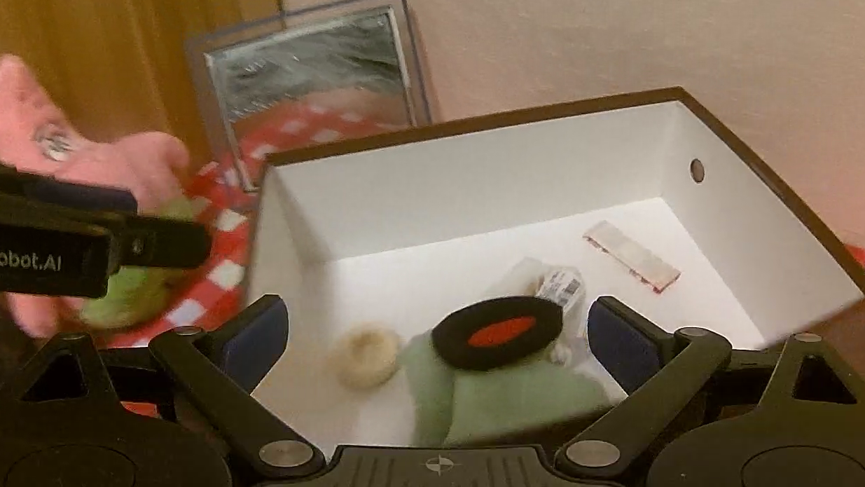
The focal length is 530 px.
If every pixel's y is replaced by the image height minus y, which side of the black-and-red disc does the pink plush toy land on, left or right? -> left
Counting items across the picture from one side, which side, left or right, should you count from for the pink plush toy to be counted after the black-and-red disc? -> right
